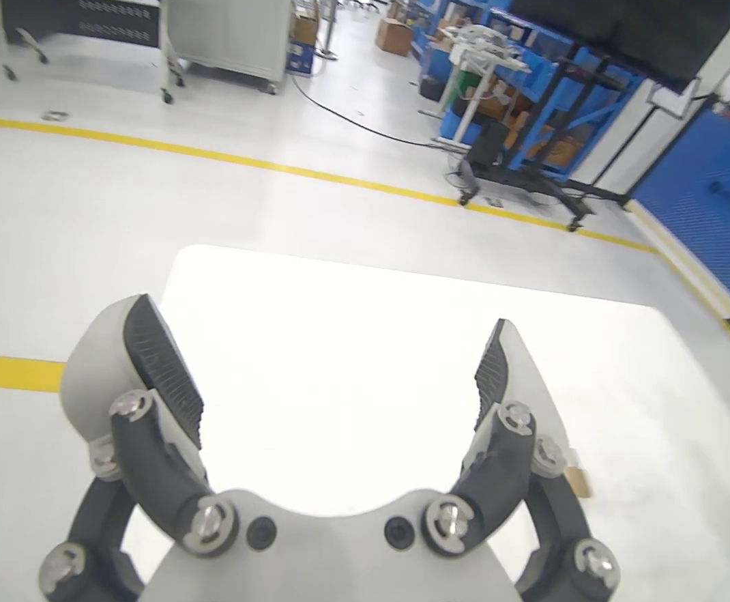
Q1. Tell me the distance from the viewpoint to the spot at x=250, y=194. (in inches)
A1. 69.2

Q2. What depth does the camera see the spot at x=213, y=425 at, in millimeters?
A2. 316

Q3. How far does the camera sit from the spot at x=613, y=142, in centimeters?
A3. 279.3

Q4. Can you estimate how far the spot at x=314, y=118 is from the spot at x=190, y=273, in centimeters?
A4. 266.3

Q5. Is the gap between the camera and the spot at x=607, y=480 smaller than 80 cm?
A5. yes

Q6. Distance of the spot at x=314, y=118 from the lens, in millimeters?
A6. 2643

